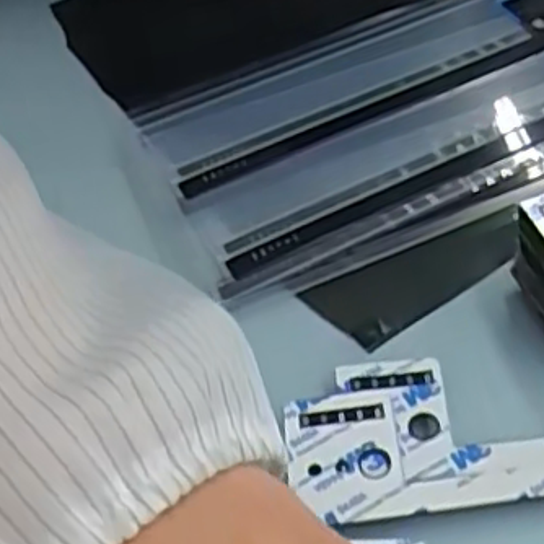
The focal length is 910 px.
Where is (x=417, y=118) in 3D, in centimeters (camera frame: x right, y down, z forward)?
(6.4, -6.7, 39.2)

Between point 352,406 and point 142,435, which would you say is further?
point 352,406

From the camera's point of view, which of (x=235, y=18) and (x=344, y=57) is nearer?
(x=344, y=57)

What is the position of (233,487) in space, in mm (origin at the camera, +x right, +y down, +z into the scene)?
(-9, 54, 238)

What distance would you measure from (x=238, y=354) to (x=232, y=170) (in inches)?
4.88

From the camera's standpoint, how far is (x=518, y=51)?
0.414 metres

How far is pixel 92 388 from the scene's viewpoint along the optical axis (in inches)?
9.07

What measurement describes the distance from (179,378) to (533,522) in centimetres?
12.1

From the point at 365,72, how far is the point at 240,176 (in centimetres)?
8.3

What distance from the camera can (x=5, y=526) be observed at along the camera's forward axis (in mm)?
214

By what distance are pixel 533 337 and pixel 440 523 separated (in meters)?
0.081

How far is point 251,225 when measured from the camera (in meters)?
0.361

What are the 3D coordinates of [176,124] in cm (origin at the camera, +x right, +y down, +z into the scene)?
(-4.2, -6.6, 40.8)

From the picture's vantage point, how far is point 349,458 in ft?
0.967

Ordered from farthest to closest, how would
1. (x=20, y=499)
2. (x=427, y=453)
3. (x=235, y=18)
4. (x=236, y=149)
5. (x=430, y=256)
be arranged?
1. (x=235, y=18)
2. (x=236, y=149)
3. (x=430, y=256)
4. (x=427, y=453)
5. (x=20, y=499)

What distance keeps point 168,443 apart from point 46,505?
3.1 centimetres

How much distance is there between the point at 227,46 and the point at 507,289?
28.3cm

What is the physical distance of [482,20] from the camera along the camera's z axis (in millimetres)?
434

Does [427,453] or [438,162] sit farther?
[438,162]

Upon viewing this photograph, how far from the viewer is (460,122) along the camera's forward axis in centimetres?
38.8

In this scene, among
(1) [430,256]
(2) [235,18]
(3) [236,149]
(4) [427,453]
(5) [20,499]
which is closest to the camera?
(5) [20,499]

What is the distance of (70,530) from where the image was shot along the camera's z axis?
214 millimetres

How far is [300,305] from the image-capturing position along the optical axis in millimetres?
343
